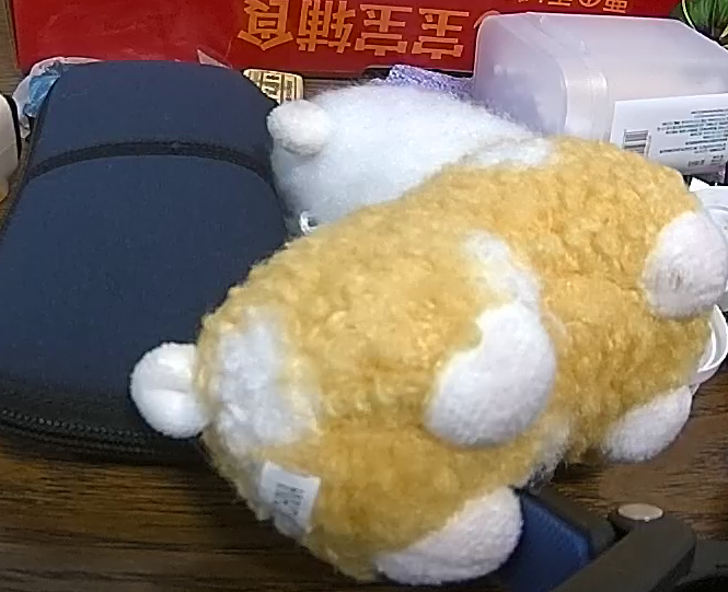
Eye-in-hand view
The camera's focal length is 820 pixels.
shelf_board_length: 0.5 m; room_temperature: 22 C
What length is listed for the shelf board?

0.5 m

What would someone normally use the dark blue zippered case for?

Storing and carrying small items.

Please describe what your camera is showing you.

A yellow and white fluffy plush toy lies on its side on a wooden surface, with a white fuzzy toy, a dark blue zip case, a translucent plastic container and a red box or sign behind it.

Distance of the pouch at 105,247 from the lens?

Approximately 16.5 cm

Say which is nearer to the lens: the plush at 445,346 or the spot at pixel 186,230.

The plush at 445,346

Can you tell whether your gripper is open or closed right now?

I can't tell, because only a small part of what may be my gripper shows at the bottom edge.

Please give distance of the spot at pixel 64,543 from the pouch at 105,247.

Approximately 6.2 cm

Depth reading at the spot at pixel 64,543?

Approximately 14.4 cm

